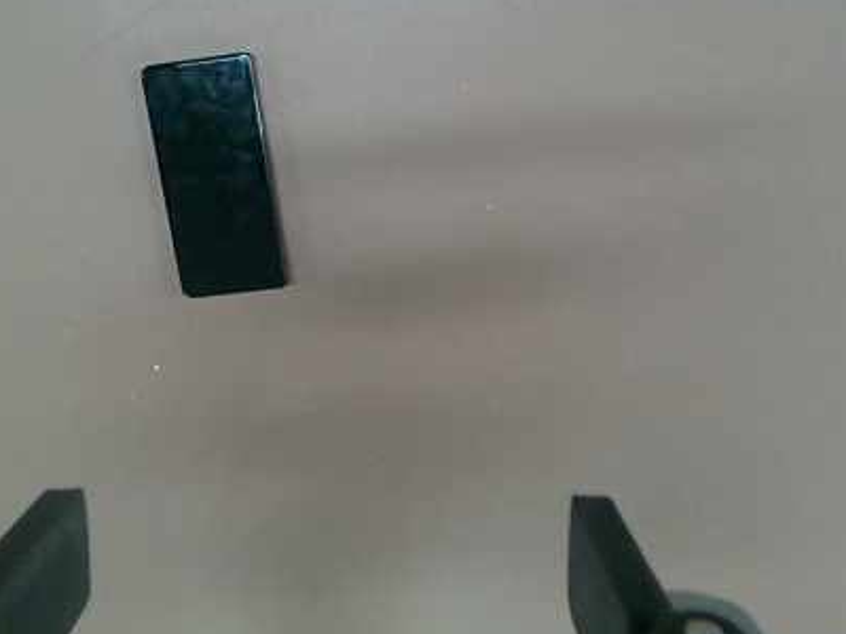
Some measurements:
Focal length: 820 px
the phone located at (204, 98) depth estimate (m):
0.52
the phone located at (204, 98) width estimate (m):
0.07
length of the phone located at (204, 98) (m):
0.16
